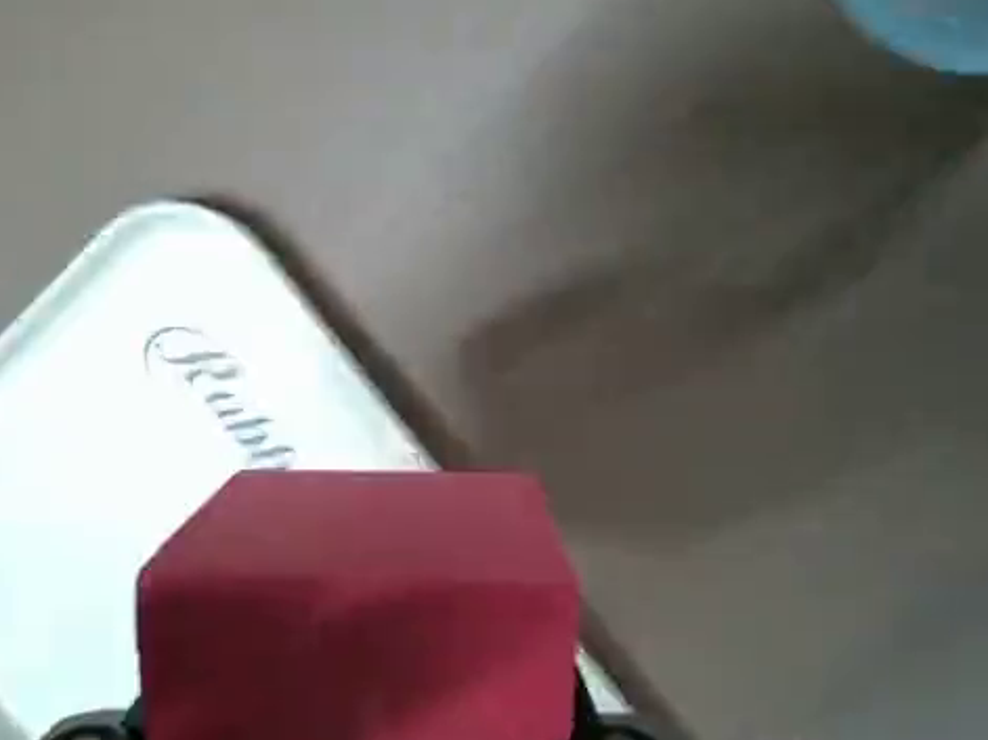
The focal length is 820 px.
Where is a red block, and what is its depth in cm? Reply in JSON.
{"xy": [357, 636], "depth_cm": 10.3}
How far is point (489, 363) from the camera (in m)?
0.226
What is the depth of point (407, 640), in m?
0.104
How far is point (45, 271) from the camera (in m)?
0.248
